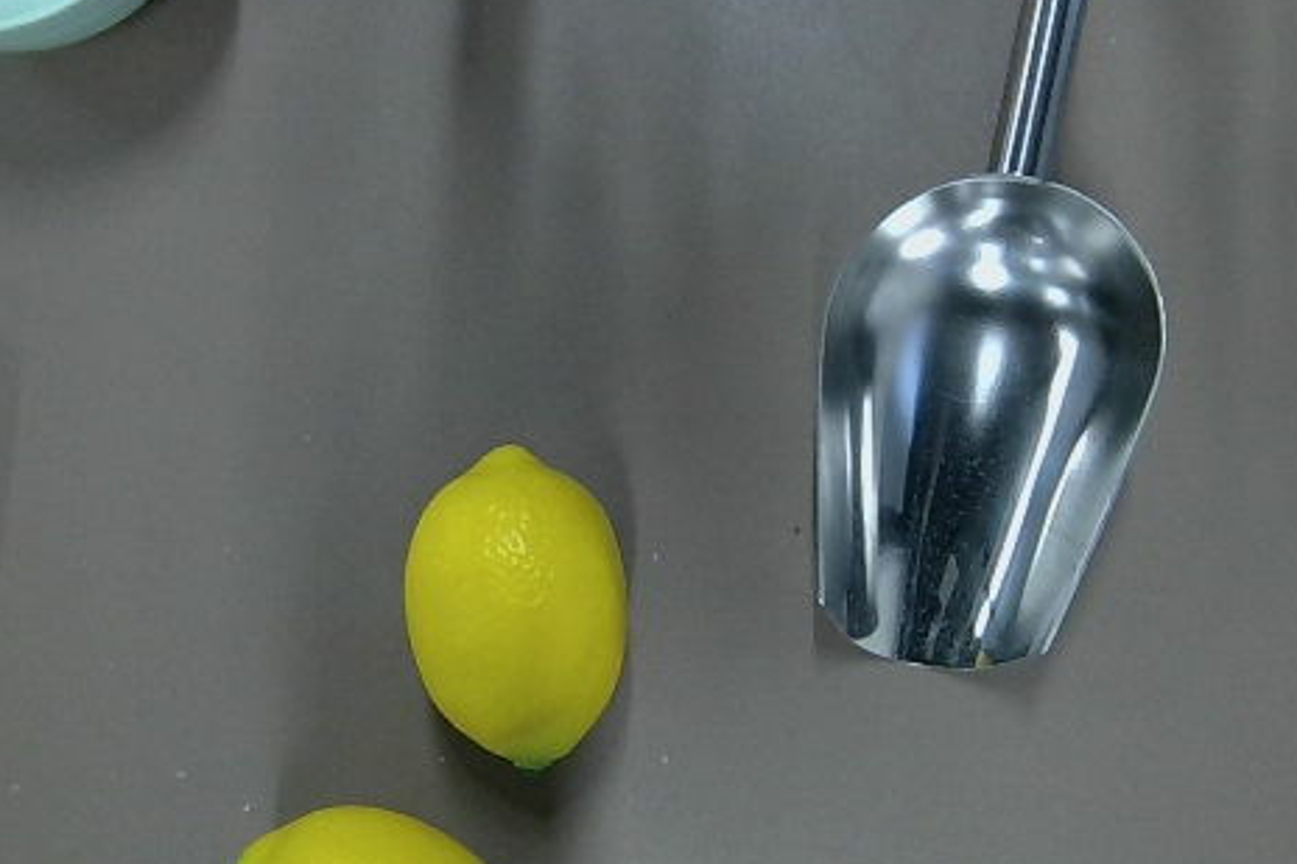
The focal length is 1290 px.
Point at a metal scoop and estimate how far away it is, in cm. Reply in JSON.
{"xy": [990, 454], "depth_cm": 38.2}
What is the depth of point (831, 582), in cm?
39.7
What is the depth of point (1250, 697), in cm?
39.7
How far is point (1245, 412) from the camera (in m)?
0.41
